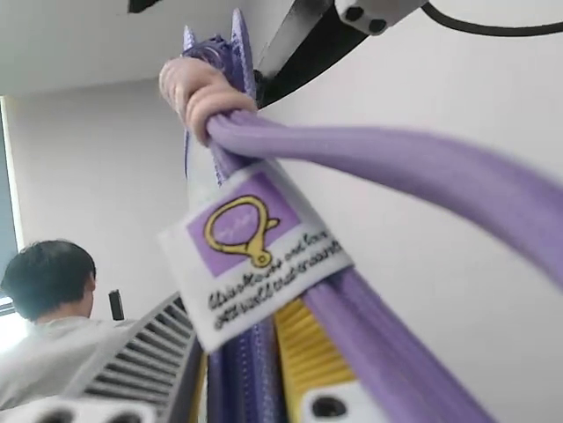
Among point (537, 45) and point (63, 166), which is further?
point (63, 166)

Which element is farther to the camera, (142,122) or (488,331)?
(142,122)

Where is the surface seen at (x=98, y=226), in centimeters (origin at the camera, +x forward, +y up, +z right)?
(188.5, -9.1, -80.7)

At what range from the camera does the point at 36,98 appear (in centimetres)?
187.7

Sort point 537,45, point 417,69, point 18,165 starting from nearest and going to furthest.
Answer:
1. point 537,45
2. point 417,69
3. point 18,165

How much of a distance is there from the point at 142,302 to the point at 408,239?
1.352m

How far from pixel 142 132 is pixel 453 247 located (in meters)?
1.595

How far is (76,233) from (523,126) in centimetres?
179.2

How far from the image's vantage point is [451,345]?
0.946m

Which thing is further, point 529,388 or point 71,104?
point 71,104

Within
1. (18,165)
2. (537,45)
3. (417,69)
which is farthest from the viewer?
(18,165)

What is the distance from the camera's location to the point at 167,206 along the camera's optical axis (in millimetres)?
1989

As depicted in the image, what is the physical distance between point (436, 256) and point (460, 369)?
0.269 metres

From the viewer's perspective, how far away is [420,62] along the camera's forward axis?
88.8 cm

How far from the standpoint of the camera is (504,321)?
798 mm

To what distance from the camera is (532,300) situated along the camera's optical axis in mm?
733

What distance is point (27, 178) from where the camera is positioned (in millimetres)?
1833

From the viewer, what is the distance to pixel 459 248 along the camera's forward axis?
0.872m

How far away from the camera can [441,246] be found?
919 mm

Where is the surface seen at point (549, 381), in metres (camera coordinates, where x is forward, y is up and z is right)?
(0.728, -0.319, 0.516)

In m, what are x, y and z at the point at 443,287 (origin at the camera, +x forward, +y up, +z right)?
(0.936, -0.187, 0.408)

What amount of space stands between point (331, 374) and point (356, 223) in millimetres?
1168

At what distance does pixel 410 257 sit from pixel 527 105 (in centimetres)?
46.4
